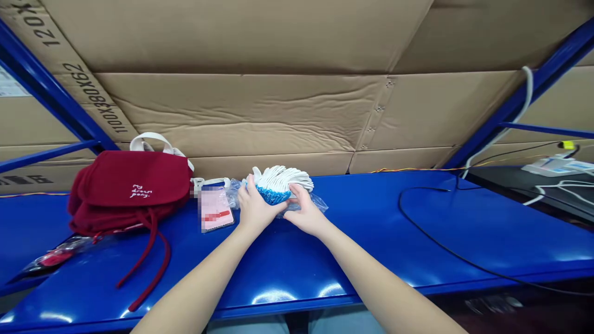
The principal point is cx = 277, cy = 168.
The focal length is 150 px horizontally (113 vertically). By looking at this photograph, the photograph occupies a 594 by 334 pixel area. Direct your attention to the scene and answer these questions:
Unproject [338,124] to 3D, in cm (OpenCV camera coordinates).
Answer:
(18.1, -17.2, 43.4)

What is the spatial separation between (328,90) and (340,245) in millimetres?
444

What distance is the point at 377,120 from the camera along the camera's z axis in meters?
0.44

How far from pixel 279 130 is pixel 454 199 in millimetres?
586

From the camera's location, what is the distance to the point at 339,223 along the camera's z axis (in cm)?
38.9

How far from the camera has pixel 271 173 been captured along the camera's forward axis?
0.40 metres

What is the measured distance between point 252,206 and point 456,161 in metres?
0.86

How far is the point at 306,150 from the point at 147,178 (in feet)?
1.49

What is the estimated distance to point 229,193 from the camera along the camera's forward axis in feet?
1.35

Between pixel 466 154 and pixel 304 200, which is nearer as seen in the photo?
pixel 304 200

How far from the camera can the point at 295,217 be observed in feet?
0.89

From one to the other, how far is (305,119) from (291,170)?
0.20m

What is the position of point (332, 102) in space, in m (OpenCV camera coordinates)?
(0.146, -0.231, 0.390)

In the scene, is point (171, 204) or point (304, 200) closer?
point (304, 200)

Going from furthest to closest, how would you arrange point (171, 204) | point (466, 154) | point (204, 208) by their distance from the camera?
point (466, 154)
point (204, 208)
point (171, 204)

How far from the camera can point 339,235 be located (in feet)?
0.83

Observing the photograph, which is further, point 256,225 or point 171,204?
point 171,204

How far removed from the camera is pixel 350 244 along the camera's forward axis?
0.24 metres

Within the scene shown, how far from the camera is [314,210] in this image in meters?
0.28

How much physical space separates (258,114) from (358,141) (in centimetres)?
34.1

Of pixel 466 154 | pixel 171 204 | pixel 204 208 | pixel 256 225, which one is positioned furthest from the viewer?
pixel 466 154

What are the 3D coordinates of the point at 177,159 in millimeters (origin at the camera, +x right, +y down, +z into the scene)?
(-284, -33, 413)

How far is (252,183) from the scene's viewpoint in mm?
326
